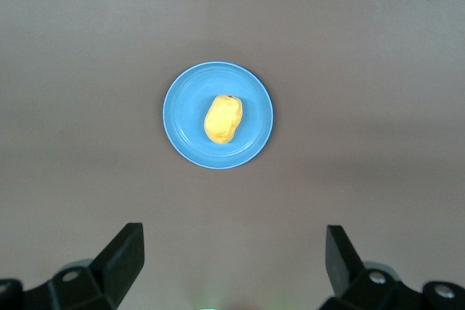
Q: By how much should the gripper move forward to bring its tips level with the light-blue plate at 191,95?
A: Around 41.5 cm.
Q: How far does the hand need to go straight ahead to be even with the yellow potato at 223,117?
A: Around 37.6 cm.
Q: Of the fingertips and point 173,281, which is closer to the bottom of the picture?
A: Point 173,281.
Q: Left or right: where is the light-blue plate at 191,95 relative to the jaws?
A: Left.
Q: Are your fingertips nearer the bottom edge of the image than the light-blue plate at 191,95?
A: Yes.
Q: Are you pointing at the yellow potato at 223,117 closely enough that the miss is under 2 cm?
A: No.
